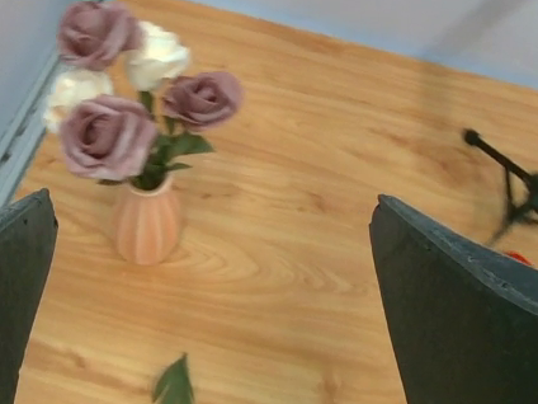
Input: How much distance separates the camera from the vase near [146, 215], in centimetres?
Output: It's roughly 41.5 cm from the lens.
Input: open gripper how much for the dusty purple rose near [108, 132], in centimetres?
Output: I'd put it at 5.4 cm.
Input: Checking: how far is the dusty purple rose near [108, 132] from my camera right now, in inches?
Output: About 12.2 in.
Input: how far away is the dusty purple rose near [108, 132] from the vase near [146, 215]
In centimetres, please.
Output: Around 12.1 cm, point to point.
